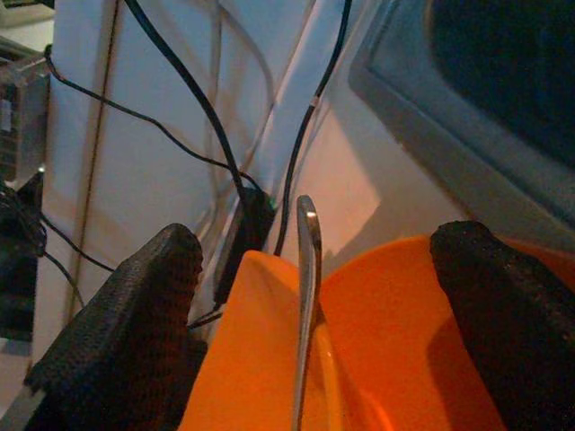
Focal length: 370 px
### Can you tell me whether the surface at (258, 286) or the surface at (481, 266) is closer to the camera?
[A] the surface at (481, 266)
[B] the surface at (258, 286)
A

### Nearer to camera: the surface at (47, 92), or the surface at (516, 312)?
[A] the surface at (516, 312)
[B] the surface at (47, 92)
A

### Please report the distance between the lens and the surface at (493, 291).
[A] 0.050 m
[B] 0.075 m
B

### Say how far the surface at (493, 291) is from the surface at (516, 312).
0.007 m

